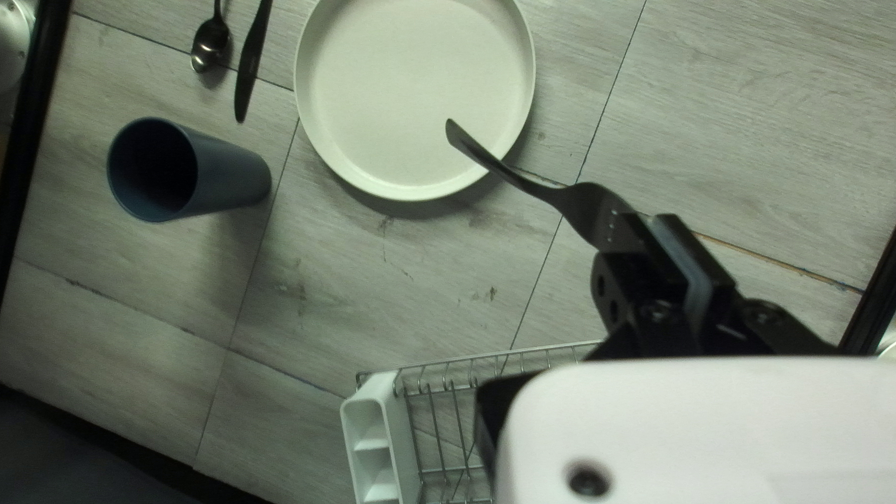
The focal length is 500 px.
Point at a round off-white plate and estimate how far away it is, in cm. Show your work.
Location: (416, 83)
Opposite edges: (297, 100), (532, 100)
Size in pixels = 532 - 297 = 235 px
Actual size ~ 24.8 cm
Depth = focal length * actual size / size in pixels = 500 * 24.8 / 235 = 52.8 cm
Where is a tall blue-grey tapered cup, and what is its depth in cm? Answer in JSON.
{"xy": [224, 177], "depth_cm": 47.1}
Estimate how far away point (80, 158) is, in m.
0.607
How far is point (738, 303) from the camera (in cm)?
11.8
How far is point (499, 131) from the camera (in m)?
0.526
